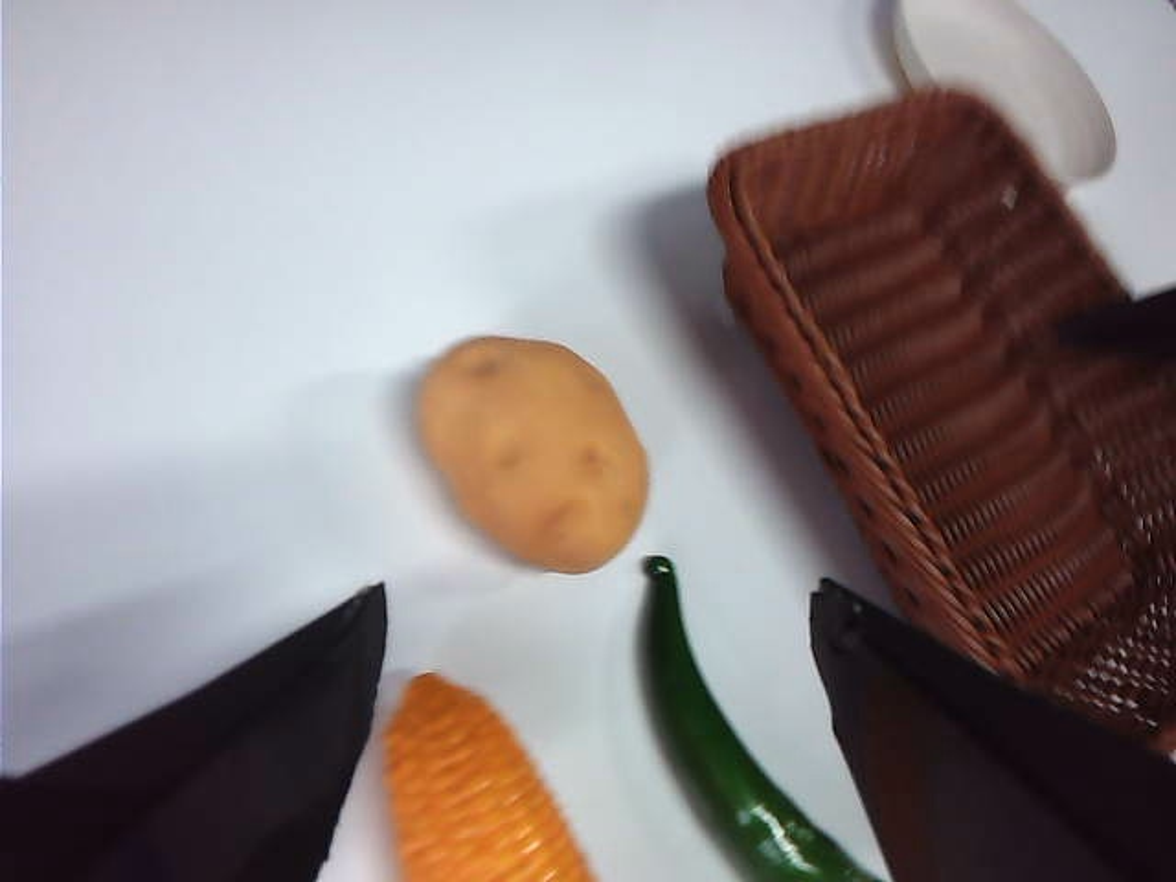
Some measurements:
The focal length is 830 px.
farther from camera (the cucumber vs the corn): the cucumber
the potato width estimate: 69 mm
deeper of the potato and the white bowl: the white bowl
